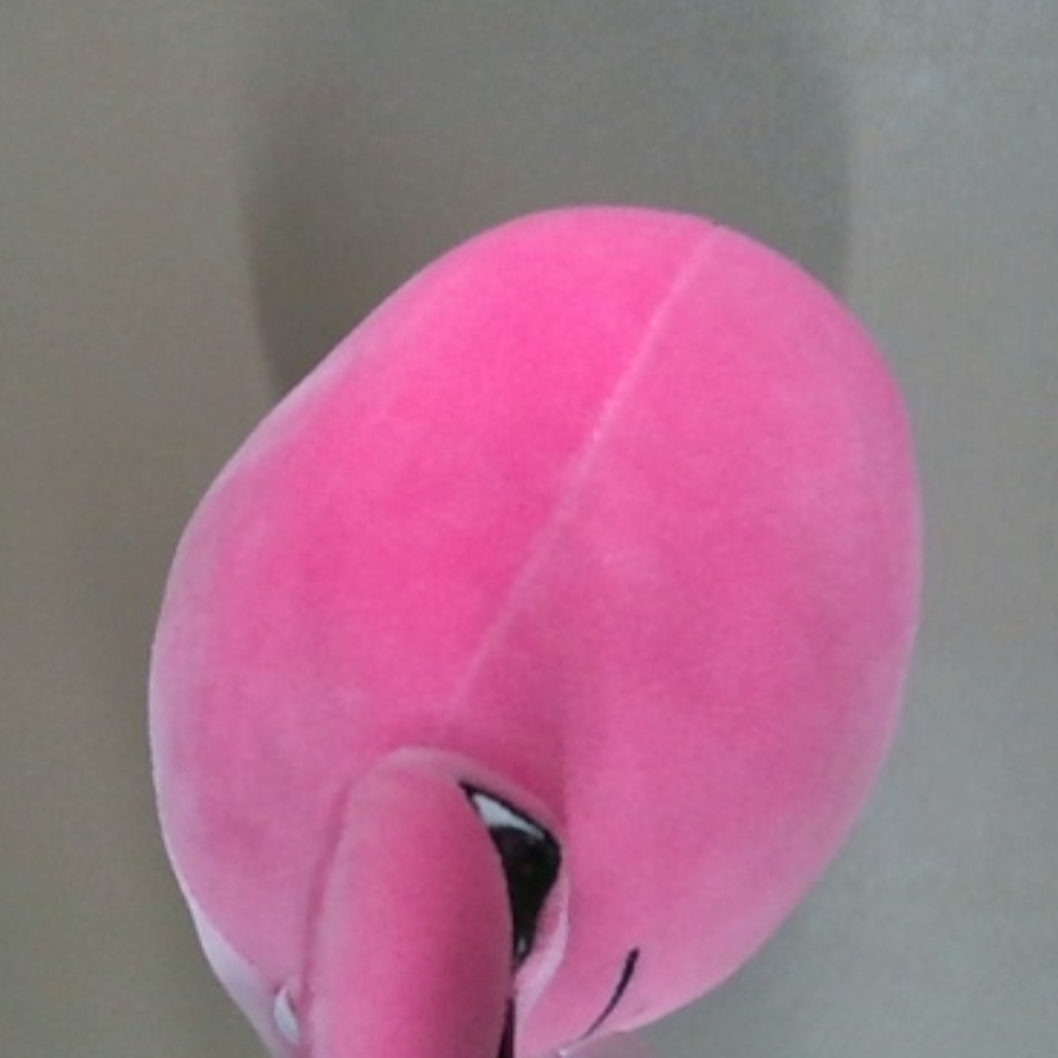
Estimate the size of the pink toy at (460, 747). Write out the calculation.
Actual size ≈ 14.8 cm
Opposite edges: (246, 1012), (826, 295)
Size in pixels = √((826 - 246)² + (1012 - 295)²) = 922 px
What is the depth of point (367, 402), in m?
0.17
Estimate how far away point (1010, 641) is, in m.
0.28
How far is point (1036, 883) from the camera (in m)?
0.31
